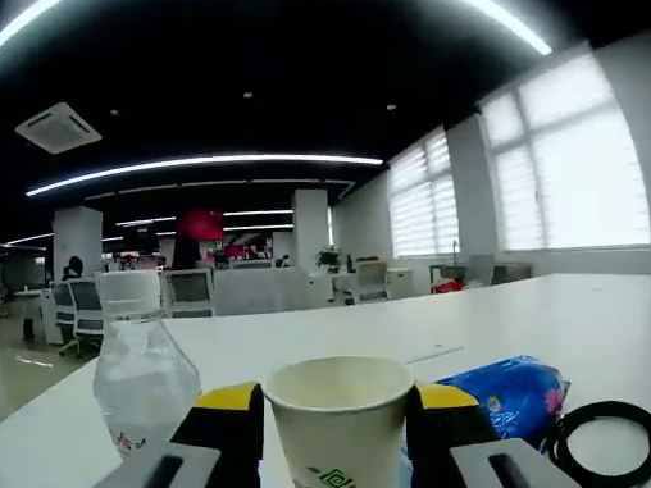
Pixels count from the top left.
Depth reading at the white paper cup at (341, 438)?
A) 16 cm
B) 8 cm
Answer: B) 8 cm
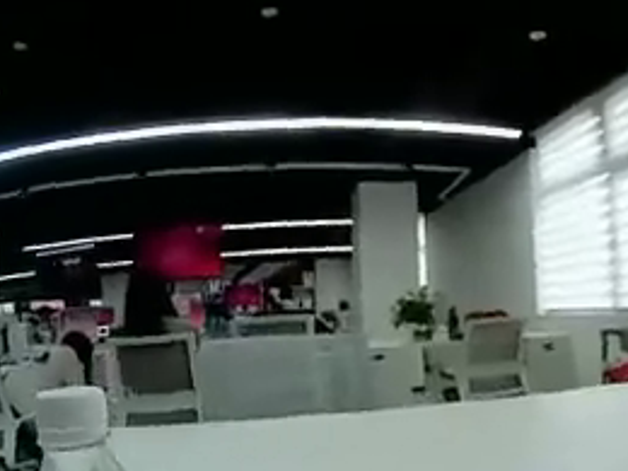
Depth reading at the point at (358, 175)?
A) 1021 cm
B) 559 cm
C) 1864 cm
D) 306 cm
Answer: B) 559 cm
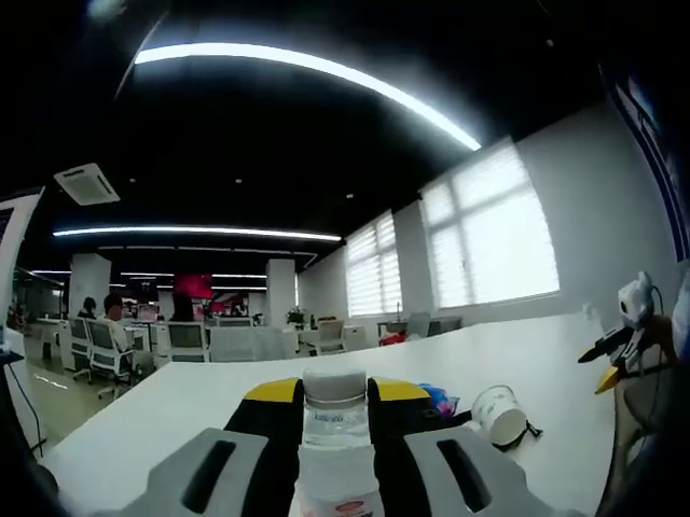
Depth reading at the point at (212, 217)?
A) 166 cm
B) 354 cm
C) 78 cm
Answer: B) 354 cm
